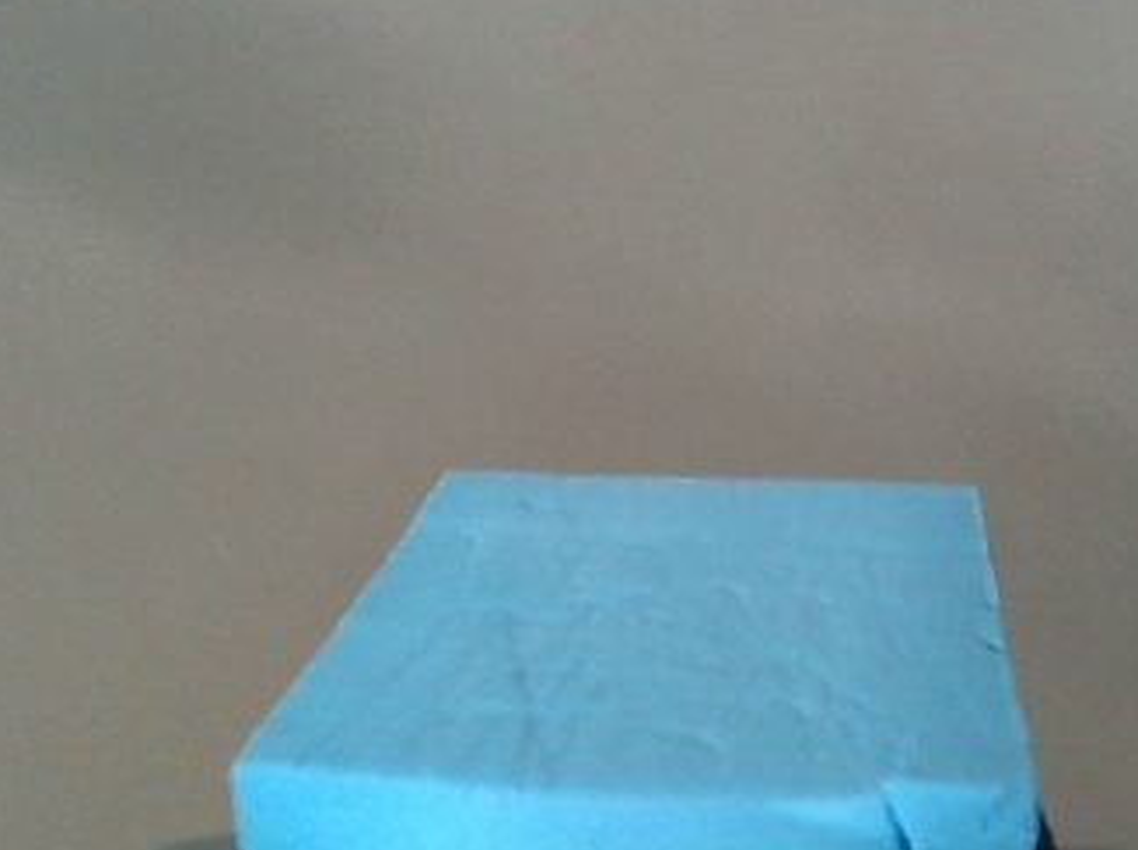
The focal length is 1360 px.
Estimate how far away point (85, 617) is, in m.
0.433
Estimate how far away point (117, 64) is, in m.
0.385
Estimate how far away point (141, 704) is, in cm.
44.0
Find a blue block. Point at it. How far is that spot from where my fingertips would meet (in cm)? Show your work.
Where the fingertips would meet: pixel (689, 818), depth ≈ 16.4 cm
Blue block: pixel (635, 816), depth ≈ 10.2 cm
Forward = object depth - fingertip depth = 10.2 - 16.4 = -6.2 cm
Right of the fingertips ≈ 0.0 cm
Down from the fingertips ≈ -2.4 cm
Total distance = sqrt(forward^2 + right^2 + down^2) = sqrt((-6.2)^2 + 0.0^2 + (-2.4)^2) = 6.6 cm
